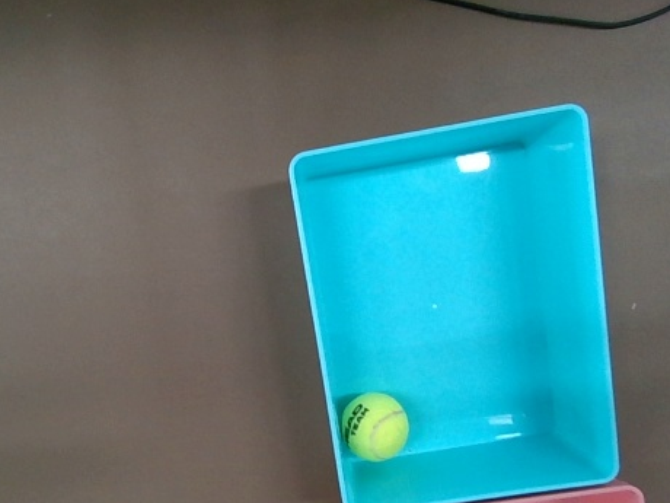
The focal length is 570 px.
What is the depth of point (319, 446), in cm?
59.7
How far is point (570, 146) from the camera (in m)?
0.468
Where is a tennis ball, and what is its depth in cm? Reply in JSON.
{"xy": [376, 427], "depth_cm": 53.1}
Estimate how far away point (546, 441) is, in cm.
57.0
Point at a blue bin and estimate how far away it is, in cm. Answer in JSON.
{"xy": [450, 238], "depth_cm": 55.9}
